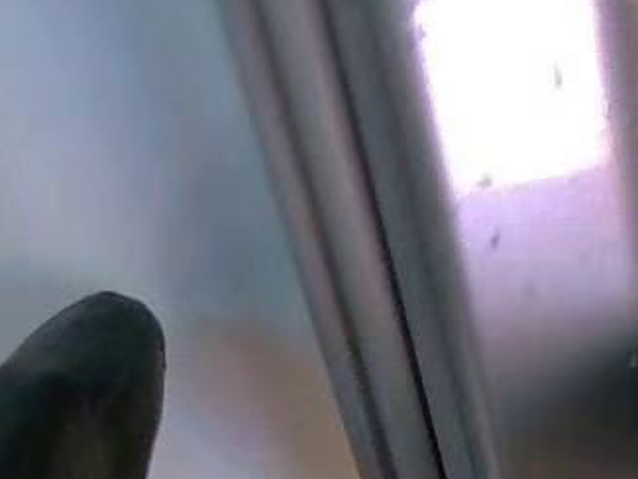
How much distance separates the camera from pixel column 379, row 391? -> It's roughly 0.088 m from the lens.
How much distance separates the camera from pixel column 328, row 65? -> It's roughly 0.079 m from the lens.
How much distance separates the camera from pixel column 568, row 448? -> It's roughly 0.081 m from the lens.
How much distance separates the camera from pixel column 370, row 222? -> It's roughly 0.082 m from the lens.
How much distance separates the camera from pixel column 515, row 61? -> It's roughly 0.076 m from the lens.
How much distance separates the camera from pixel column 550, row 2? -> It's roughly 0.077 m from the lens.
